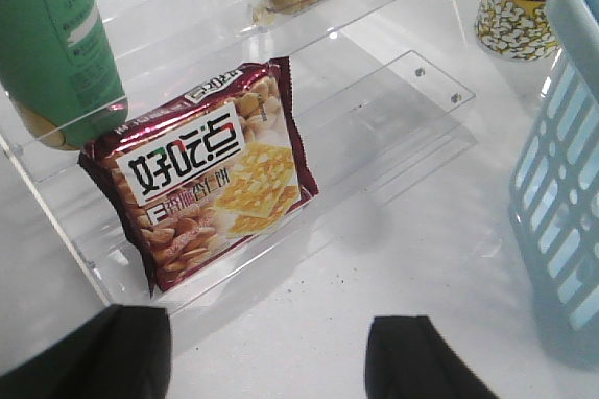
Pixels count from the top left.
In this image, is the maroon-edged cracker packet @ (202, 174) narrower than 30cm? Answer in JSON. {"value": true}
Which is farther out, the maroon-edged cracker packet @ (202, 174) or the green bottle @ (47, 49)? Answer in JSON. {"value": "maroon-edged cracker packet"}
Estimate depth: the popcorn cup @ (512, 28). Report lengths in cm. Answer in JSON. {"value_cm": 49.1}
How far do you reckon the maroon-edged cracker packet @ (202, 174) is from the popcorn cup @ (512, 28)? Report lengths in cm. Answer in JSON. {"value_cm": 35.3}
